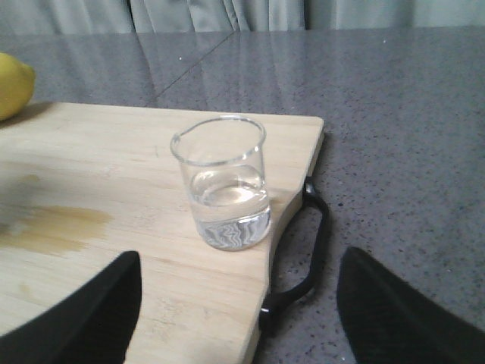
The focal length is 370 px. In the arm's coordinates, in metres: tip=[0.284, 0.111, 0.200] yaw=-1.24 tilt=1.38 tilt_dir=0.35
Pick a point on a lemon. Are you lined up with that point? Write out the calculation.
Lemon: at (17, 75)
Going straight down, the gripper lands: below the image
Gap right in the image ≈ -0.217 m
Gap up in the image ≈ 0.282 m
Image right, in the arm's axes = (cos(yaw), sin(yaw)) = (cos(-1.24), sin(-1.24)) = (0.325, -0.946)
Image up, in the arm's axes = (-sin(yaw), cos(yaw)) = (0.946, 0.325)
Move = gap right · image right + gap up · image up = -0.217 · (0.325, -0.946) + 0.282 · (0.946, 0.325) = (0.196, 0.297) m
New position = tip + move = (0.284, 0.111) + (0.196, 0.297) = (0.480, 0.408) m
Distance to move = √(0.196² + 0.297²) = 0.356 m
Lined up (within 0.02 m)? 0.356 ≥ 0.02, so no
